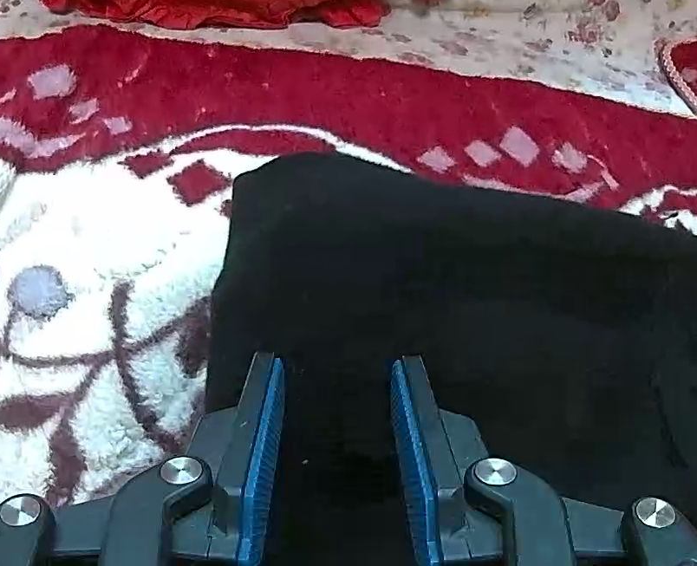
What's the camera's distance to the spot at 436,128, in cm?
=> ~28.0 cm
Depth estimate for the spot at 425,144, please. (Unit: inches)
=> ~10.7 in
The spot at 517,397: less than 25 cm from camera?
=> yes
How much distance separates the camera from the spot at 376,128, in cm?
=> ~27.1 cm
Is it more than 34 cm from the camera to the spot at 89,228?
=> no
